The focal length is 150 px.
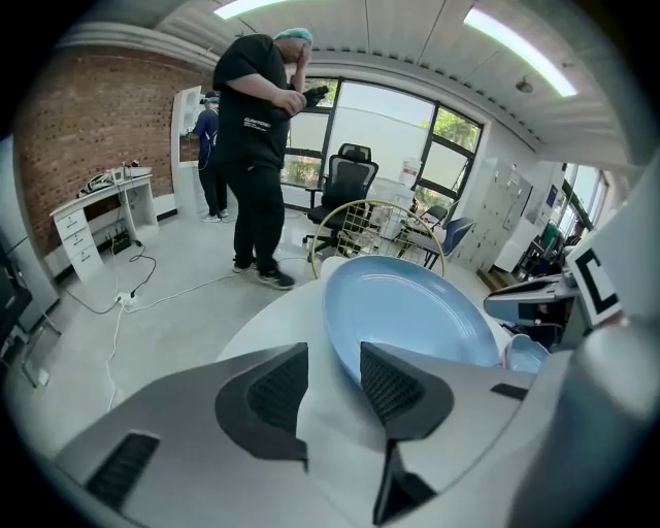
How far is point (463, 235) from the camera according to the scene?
109.2 cm

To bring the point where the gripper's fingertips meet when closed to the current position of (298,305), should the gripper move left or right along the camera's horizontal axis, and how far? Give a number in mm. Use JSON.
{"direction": "left", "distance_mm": 52}

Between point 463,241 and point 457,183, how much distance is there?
116.7 centimetres

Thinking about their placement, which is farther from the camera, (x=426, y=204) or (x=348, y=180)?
(x=426, y=204)

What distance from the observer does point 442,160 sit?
2.079 metres

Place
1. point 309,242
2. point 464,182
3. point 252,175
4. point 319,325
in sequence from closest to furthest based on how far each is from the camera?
point 319,325
point 252,175
point 309,242
point 464,182

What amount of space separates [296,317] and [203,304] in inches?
43.03

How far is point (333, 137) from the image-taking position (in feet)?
7.486

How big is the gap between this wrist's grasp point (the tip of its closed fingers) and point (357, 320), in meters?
0.081

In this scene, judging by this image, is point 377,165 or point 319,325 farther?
point 377,165

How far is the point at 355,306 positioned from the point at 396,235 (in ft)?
7.855

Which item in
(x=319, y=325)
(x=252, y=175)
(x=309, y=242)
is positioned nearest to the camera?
(x=319, y=325)

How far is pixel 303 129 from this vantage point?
2.296 meters

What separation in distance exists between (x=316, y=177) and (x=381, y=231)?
5.234 feet

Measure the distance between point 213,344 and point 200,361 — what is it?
0.388ft

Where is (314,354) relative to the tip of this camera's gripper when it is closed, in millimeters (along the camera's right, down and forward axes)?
(-27, 34, 33)

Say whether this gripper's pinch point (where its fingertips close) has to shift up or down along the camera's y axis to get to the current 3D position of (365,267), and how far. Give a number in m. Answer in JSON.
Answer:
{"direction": "up", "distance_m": 0.051}

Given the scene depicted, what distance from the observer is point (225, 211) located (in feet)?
6.479

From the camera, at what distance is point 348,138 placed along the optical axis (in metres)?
2.251

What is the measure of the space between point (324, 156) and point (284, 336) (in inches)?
121.88

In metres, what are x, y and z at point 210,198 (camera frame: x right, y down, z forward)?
(-1.665, -0.925, 1.712)

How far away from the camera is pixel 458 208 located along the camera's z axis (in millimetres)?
2300

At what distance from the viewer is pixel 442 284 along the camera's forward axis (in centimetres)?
23.2

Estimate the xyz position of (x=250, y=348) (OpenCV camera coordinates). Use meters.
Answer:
(-0.084, 0.083, 0.137)

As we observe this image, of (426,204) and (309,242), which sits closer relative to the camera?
(309,242)

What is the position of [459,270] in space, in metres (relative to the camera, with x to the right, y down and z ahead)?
(1.987, 0.071, 2.066)

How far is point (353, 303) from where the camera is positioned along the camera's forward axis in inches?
7.93
